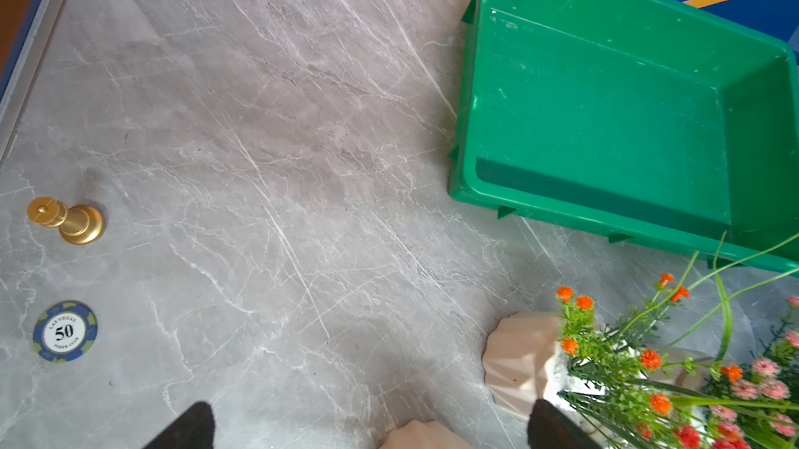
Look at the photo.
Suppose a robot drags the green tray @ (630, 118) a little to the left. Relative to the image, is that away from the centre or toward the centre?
toward the centre

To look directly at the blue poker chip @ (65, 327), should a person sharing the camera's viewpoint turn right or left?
left

